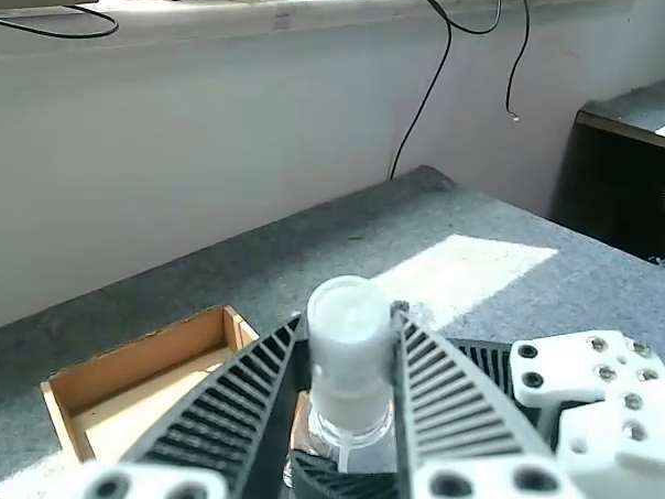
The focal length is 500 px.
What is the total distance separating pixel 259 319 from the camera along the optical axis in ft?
1.62

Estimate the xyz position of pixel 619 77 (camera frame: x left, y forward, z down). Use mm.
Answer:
(-719, 1254, -430)

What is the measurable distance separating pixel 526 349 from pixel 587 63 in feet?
3.77

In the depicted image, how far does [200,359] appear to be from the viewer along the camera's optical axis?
1.458 feet

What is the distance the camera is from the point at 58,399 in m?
0.38

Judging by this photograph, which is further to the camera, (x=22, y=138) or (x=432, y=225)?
(x=432, y=225)

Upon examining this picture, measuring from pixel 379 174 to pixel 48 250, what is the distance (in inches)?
18.30

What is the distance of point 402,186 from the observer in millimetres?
781

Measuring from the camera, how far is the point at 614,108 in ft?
4.00

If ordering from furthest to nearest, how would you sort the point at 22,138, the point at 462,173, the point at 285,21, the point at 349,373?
the point at 462,173
the point at 285,21
the point at 22,138
the point at 349,373

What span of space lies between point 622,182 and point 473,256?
0.98 meters

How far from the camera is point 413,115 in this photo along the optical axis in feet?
2.52

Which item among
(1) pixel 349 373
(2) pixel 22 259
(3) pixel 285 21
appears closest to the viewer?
(1) pixel 349 373

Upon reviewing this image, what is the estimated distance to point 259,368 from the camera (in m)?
0.11

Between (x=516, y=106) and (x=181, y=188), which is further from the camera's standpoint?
(x=516, y=106)

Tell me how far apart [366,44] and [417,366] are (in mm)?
598

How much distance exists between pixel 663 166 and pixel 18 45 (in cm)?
139.3

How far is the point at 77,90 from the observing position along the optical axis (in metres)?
0.43

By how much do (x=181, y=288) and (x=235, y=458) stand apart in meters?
0.47

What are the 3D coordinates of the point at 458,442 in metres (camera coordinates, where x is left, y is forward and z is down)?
(-0.022, 0.086, 0.033)

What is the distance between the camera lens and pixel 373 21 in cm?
61.0

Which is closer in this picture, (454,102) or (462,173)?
(454,102)

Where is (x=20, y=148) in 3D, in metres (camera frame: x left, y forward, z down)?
(0.263, 0.419, -0.085)
